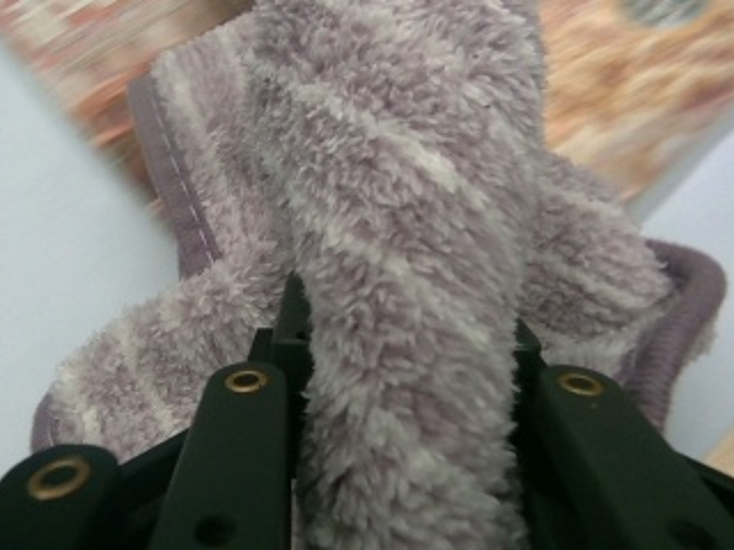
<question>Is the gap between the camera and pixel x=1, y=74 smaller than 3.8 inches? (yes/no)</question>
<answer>No.</answer>
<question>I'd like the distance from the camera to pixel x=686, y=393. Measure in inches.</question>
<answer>4.6 inches.</answer>
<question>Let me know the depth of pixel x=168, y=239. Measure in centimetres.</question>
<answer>15.1 centimetres.</answer>
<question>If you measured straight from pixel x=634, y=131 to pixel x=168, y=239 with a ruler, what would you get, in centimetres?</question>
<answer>14.0 centimetres.</answer>
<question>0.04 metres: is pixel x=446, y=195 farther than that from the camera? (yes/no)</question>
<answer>Yes.</answer>
